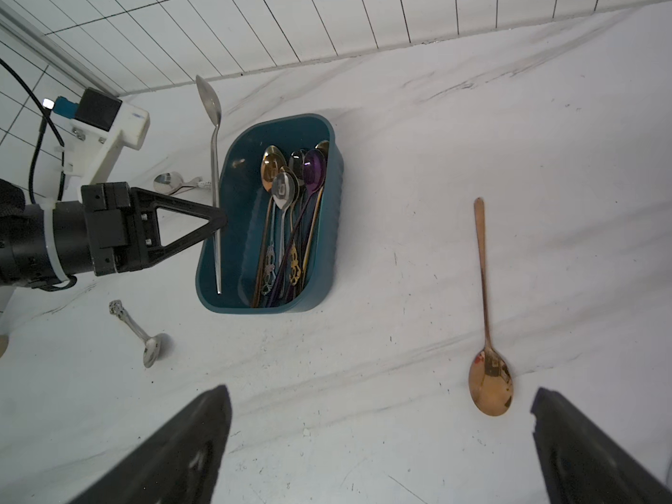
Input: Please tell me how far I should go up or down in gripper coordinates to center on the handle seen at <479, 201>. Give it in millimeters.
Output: 57 mm down
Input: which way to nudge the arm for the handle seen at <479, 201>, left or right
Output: Right
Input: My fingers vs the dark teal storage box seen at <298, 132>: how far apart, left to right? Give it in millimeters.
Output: 117 mm to the left
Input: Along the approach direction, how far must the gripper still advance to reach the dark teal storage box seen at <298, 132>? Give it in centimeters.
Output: Around 39.2 cm
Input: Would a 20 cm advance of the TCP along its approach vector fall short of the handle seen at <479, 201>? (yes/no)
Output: Yes
